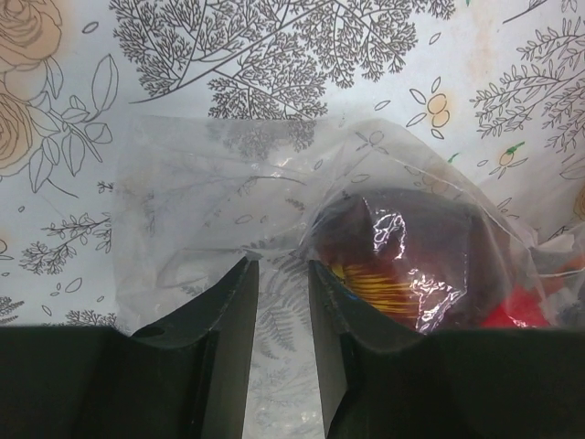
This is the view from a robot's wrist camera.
Q: Work out how far the point at (132, 299) is from the camera's viewpoint. I need it in inches.
A: 7.2
Q: From the camera, how far is the point at (173, 332), in inches?
A: 2.9
Q: please estimate depth for the point at (97, 268)
I need it in inches.
A: 6.6
Q: please estimate depth for the point at (512, 82)
I need it in inches.
A: 6.6
Q: how far away is the point at (304, 240) from the camera in this shot
I need it in inches.
A: 7.4
Q: Checking: how far is the point at (128, 246) from my camera right now, in inches?
A: 6.5
Q: What is the distance between the camera and the point at (40, 105), in inches?
A: 5.0
